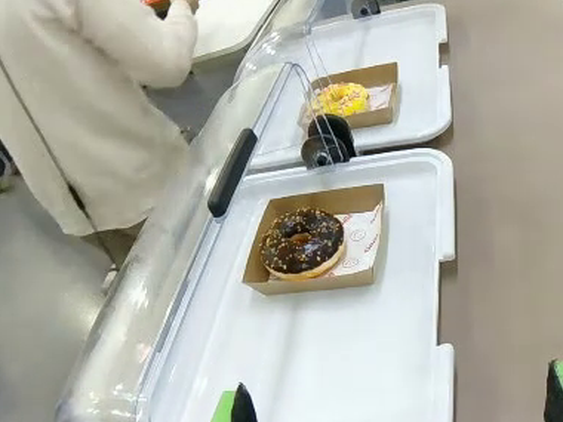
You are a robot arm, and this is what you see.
From the lens, the spot at pixel <27, 221> is about 2.886 m away.
Of the spot at pixel <132, 369> and the spot at pixel <341, 307>, the one farther from the camera is the spot at pixel <341, 307>.
The depth gap between the spot at pixel <397, 280> and the farther spot at pixel <559, 5> is 0.340 m.
The spot at pixel <6, 190> is at a depth of 3.368 m.
As the crow flies, the spot at pixel <559, 5> to the spot at pixel <397, 280> is 0.690 m.
The distance from the camera to the spot at pixel <291, 42> comes out to 0.608 m.
